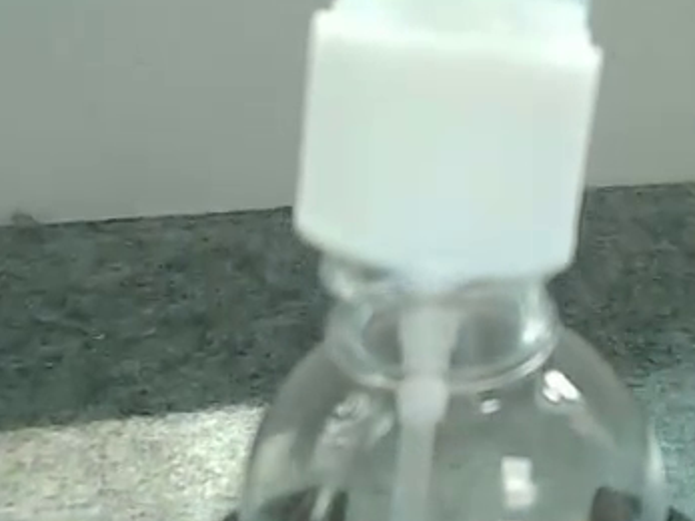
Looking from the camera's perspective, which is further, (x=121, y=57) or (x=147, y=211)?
(x=147, y=211)

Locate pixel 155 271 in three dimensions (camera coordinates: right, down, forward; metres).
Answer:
(-0.055, 0.004, 0.271)

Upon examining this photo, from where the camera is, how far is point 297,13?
0.271m

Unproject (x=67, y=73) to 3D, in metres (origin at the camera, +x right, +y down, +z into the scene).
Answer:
(-0.079, -0.053, 0.277)

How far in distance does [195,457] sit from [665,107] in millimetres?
190

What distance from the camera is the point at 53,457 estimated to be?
211 millimetres

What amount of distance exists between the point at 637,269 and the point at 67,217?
17.8 centimetres

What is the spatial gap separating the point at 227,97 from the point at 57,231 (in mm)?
67

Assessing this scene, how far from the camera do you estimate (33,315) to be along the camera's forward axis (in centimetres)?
25.7

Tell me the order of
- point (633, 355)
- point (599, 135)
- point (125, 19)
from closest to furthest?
point (633, 355), point (125, 19), point (599, 135)

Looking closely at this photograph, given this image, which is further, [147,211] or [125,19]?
[147,211]

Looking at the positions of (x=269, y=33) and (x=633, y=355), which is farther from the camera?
(x=269, y=33)

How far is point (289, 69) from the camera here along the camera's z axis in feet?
0.917

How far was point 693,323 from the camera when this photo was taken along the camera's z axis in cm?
23.9

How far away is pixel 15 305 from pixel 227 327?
0.195 ft

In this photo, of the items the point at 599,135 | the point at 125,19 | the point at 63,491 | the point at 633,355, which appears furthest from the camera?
the point at 599,135

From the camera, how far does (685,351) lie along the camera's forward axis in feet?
0.755

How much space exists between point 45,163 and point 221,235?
56 mm

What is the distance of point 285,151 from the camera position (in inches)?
11.57

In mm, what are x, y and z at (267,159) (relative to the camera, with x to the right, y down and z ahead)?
(-25, -32, 294)

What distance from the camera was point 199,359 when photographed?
237 mm

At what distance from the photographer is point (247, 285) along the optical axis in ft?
0.868
